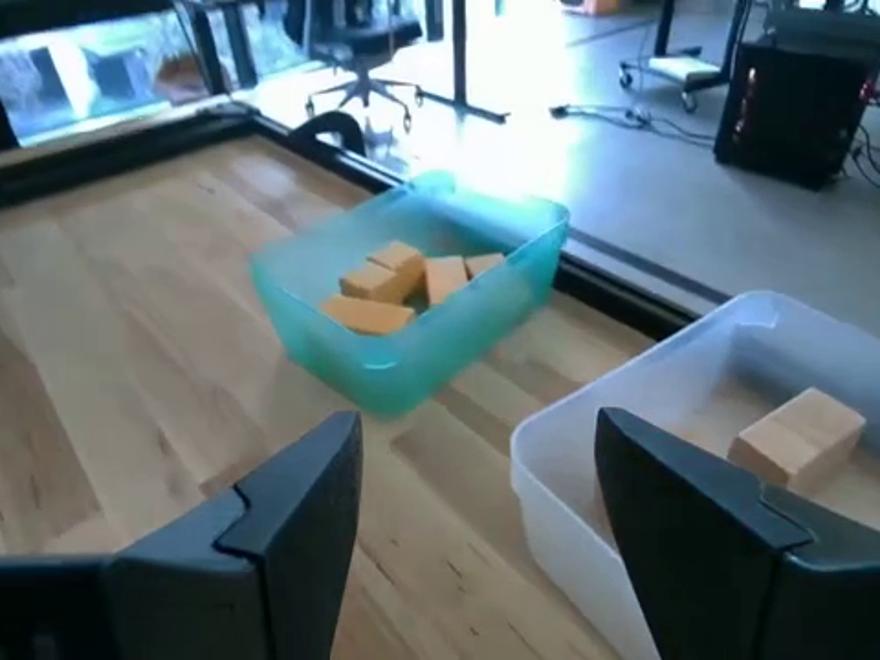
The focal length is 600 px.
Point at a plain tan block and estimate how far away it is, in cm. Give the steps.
Pixel: (794, 446)
Endpoints: (761, 419), (844, 461)
Apparent span = √((844 - 761)² + (461 - 419)²) = 93 px
True span ≈ 4.5 cm
Depth = focal length · true span / apparent span = 600 · 4.5 / 93 = 29.0 cm
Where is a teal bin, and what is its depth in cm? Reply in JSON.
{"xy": [384, 369], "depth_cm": 31.2}
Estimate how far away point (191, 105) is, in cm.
79.7
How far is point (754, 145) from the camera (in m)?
2.551
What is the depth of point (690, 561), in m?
0.074
